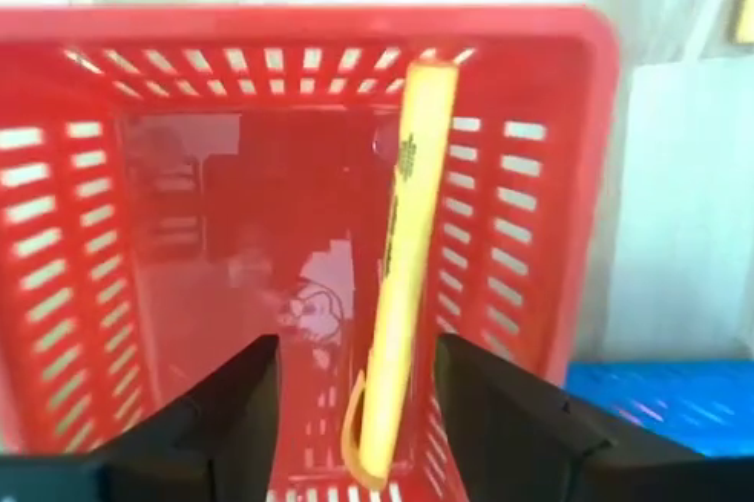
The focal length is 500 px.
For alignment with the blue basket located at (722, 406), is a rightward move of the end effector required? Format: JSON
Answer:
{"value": true}
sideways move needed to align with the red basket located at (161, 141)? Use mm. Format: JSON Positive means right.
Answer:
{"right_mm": -51}
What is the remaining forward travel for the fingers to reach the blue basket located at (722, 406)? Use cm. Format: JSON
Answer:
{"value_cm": 1.8}
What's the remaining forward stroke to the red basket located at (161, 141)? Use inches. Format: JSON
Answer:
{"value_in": 1.5}
